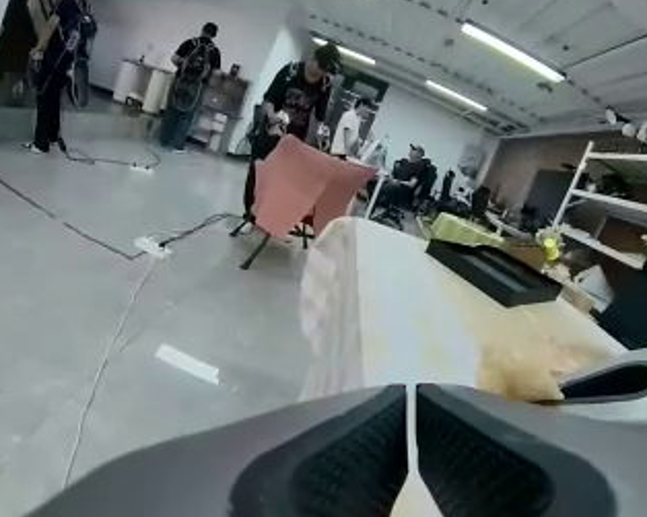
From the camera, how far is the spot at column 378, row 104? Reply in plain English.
Around 4.78 meters.
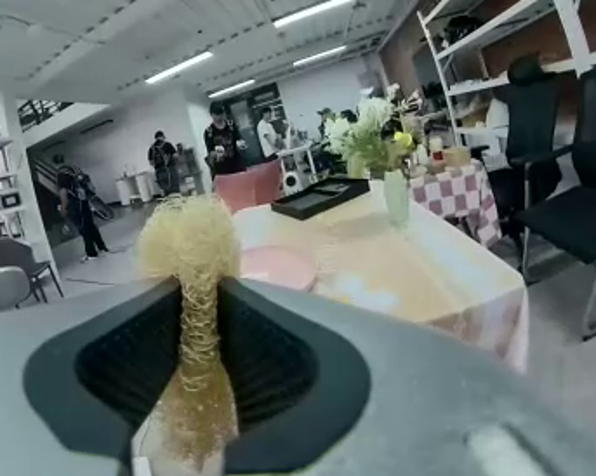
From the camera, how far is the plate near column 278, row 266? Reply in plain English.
Around 0.59 meters.
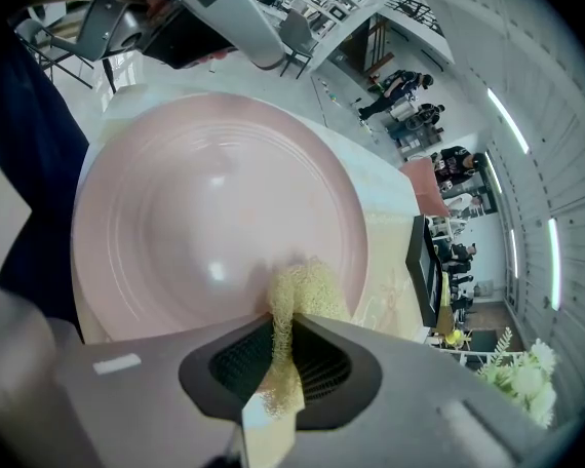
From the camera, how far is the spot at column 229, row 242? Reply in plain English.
Around 0.12 meters.
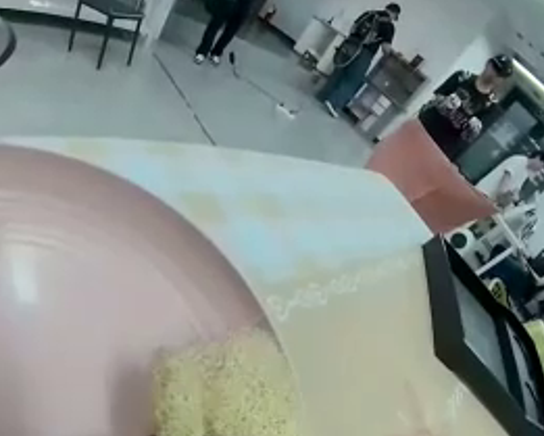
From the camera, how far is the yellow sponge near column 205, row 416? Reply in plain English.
Around 0.10 meters.
